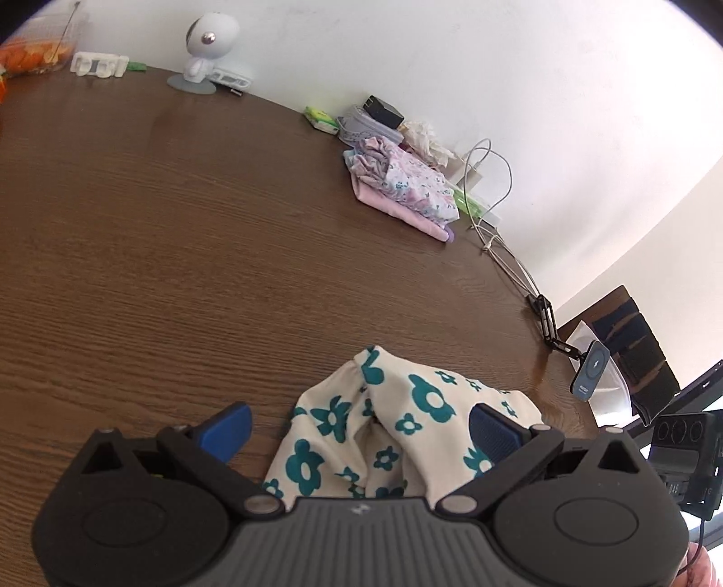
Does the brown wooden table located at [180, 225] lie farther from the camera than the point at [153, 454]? Yes.
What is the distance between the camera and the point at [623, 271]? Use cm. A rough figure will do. About 105 centimeters from the camera.
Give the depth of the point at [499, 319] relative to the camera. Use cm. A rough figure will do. It's 45 centimeters away.
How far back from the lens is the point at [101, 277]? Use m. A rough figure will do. I'd estimate 0.16 meters.
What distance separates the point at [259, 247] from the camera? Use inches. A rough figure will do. Approximately 10 inches.
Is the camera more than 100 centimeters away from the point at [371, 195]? No.
